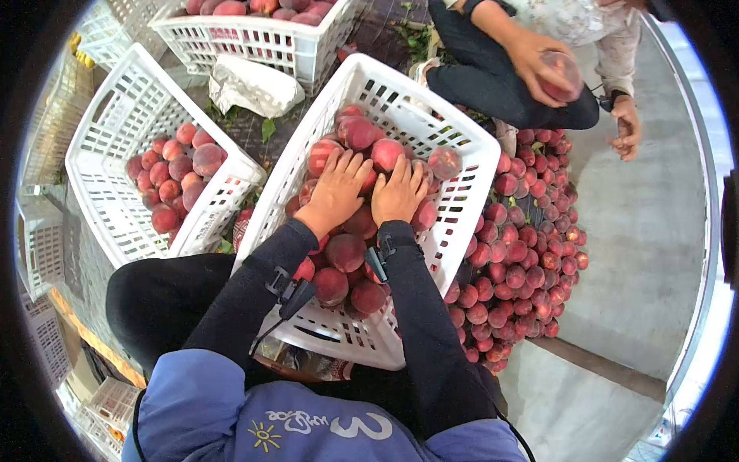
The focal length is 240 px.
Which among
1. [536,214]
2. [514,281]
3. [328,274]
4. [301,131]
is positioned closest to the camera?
[301,131]

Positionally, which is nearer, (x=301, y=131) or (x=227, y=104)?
(x=301, y=131)

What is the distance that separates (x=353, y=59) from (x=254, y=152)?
1.268 ft

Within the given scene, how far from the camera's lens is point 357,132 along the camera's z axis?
442mm

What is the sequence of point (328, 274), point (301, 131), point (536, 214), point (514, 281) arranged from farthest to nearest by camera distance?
point (536, 214) → point (514, 281) → point (328, 274) → point (301, 131)

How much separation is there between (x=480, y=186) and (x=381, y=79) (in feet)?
0.93

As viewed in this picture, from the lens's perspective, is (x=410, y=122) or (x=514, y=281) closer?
(x=410, y=122)

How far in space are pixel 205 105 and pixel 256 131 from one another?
8.23 inches

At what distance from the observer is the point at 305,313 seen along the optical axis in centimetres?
46.1

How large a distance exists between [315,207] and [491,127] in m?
0.78

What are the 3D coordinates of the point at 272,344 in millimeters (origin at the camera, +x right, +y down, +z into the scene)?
(-297, 346, 624)

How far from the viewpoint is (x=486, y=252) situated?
2.377ft

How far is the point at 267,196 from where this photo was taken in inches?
12.84

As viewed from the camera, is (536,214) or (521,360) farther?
(536,214)

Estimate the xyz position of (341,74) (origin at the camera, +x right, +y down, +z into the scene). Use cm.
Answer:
(-4.9, -26.1, 33.3)

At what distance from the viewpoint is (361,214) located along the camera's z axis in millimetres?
470

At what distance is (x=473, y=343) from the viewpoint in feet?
2.50

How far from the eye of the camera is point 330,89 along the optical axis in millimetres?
336

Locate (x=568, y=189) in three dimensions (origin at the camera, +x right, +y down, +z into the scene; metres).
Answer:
(0.958, -0.199, 0.836)

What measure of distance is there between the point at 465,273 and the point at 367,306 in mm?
420

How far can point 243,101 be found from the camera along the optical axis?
1.603 feet

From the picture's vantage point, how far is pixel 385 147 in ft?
1.52

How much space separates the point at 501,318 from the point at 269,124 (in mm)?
991
